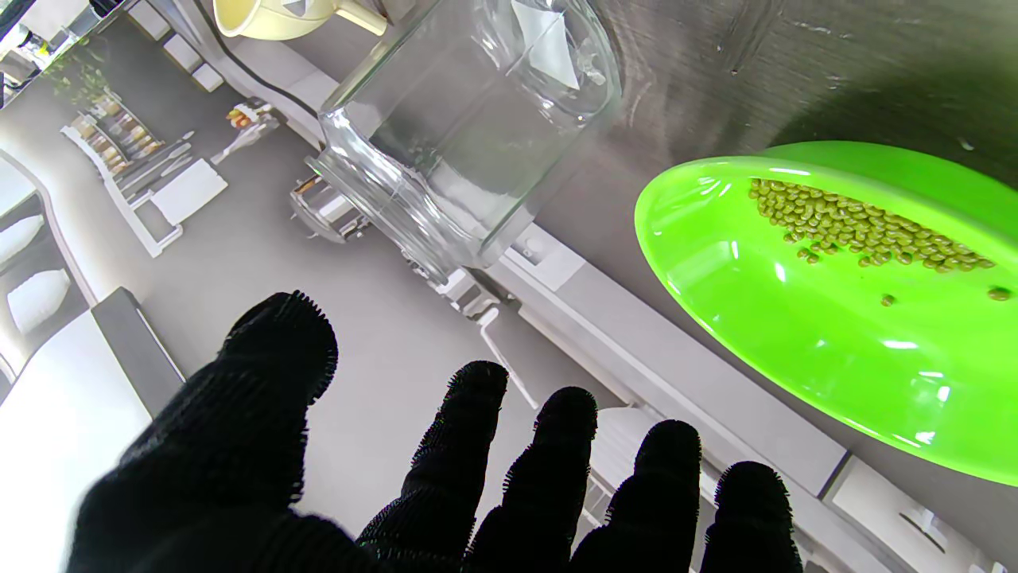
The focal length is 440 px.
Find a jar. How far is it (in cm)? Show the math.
Position in the image: (469, 134)
Edges: (393, 36), (547, 176)
Span in the image = √((547 − 393)² + (176 − 36)²) = 208 px
Real span ≈ 9.3 cm
Depth = focal length × real span ÷ span in the image = 440 × 9.3 ÷ 208 = 19.7 cm
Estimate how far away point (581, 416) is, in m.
0.137
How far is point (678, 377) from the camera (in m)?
0.459
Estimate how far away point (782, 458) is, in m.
0.417
